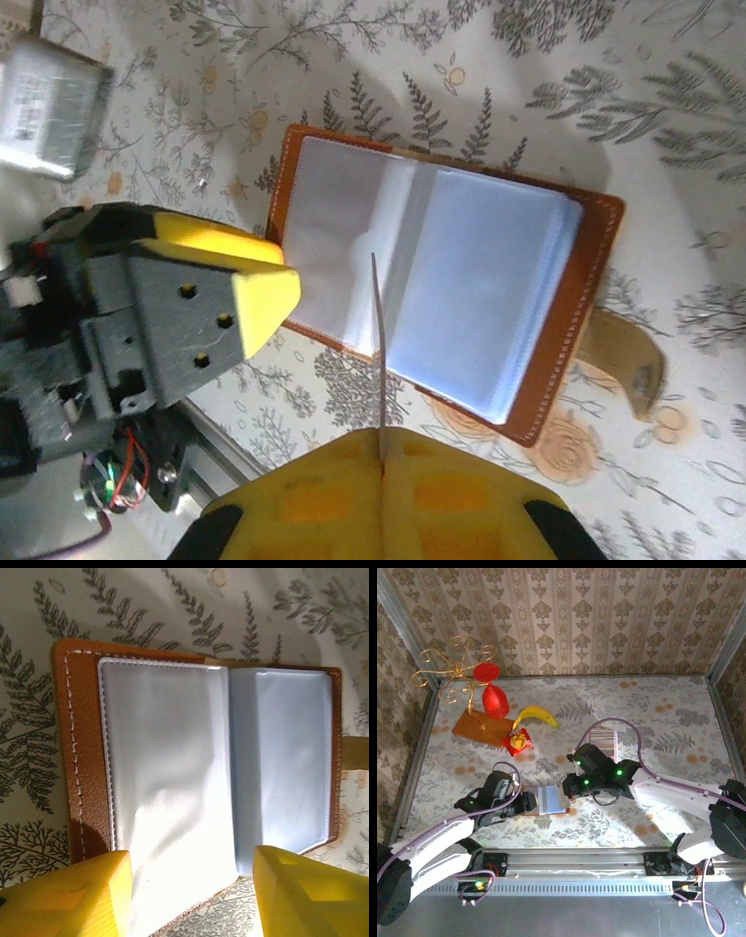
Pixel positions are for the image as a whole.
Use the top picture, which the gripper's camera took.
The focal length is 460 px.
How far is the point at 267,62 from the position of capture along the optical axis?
26.4 centimetres

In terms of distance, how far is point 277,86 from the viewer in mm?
260

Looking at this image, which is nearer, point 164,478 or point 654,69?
point 654,69

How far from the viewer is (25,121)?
5.55 inches

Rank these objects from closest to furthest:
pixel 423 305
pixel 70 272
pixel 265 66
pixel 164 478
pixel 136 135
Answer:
pixel 70 272 → pixel 423 305 → pixel 265 66 → pixel 164 478 → pixel 136 135

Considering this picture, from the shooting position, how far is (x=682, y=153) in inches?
6.15

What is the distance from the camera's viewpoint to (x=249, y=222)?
0.277 metres

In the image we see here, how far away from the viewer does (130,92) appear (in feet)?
1.131

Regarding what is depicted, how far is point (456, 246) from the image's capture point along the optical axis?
193mm

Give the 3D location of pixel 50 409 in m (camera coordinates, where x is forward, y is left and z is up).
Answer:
(0.148, 0.107, -0.043)

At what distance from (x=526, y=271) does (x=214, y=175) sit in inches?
8.27

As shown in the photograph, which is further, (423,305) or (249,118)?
(249,118)

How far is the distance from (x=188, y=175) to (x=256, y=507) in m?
0.289

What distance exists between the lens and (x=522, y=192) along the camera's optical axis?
6.92 inches

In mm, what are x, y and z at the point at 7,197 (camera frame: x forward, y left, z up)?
(156, 128, 28)

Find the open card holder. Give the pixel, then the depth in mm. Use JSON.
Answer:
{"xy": [478, 281], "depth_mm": 188}

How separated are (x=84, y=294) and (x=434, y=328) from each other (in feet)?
0.443
